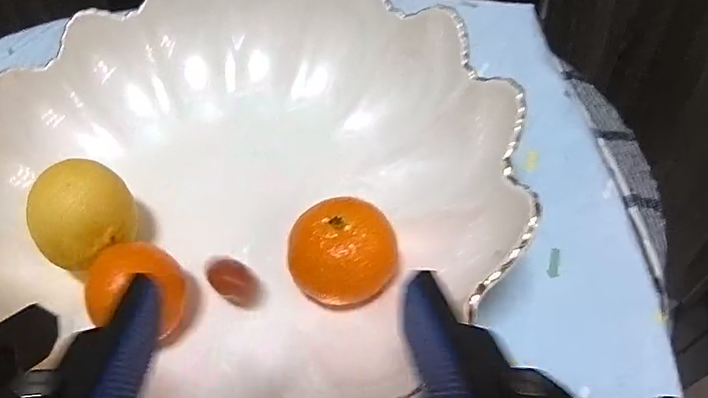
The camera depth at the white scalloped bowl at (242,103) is 31.2 cm.
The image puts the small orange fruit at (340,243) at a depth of 20.5 cm.
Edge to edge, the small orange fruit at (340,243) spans 4.6 cm.
